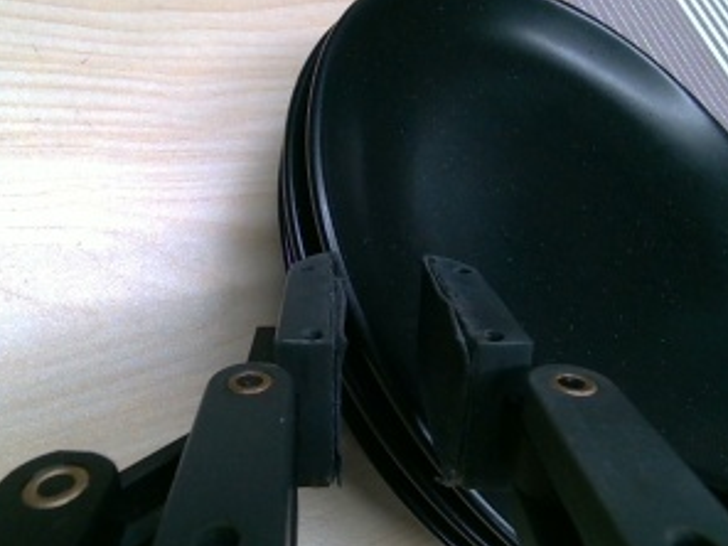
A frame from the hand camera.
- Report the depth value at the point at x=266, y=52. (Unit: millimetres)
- 199 millimetres.
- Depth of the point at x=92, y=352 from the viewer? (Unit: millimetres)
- 128 millimetres.
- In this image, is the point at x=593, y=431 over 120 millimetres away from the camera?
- Nope.
